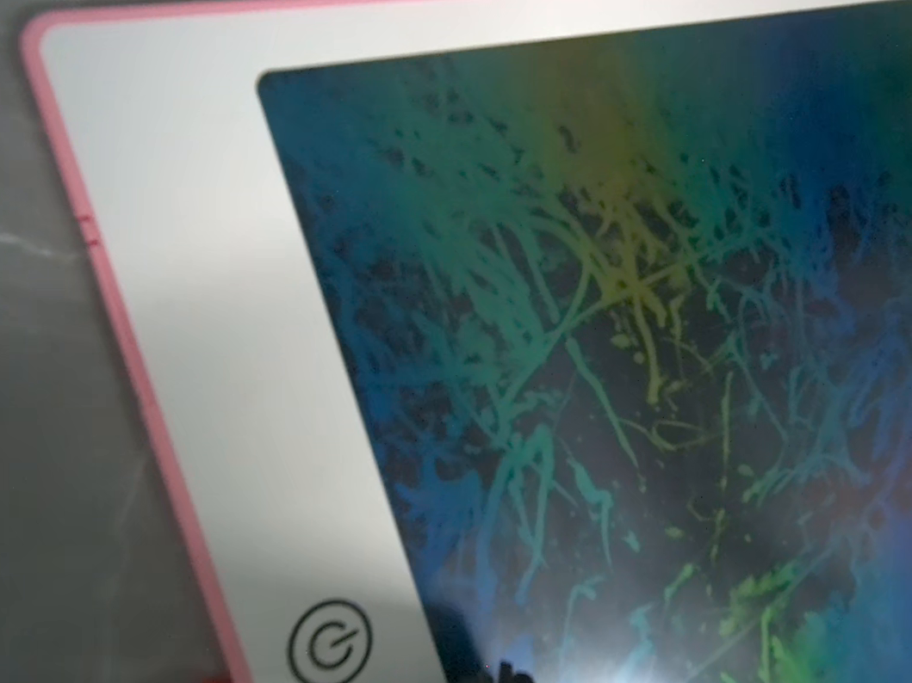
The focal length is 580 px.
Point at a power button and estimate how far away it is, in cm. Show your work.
Position in the image: (331, 643)
Endpoints: (290, 633), (369, 656)
Size in the image = √((369 − 290)² + (656 − 633)²) = 82 px
True size ≈ 1.2 cm
Depth = focal length × true size / size in the image = 580 × 1.2 / 82 = 8.5 cm
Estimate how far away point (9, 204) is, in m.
0.076
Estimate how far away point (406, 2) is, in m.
0.099
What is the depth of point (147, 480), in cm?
8.0
